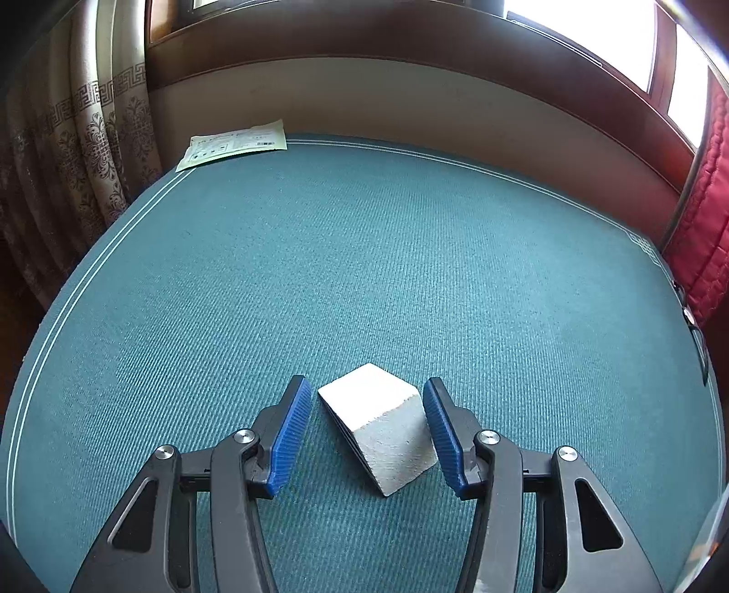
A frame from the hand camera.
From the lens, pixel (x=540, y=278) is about 19.0 cm away.
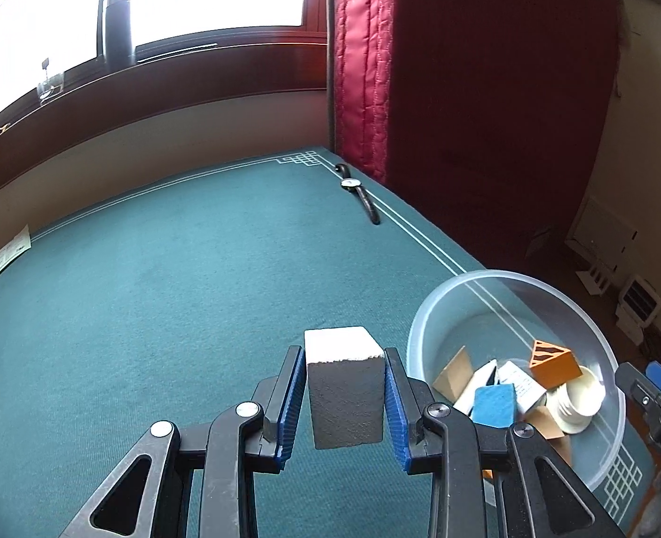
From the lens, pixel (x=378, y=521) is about 12.5 cm away.
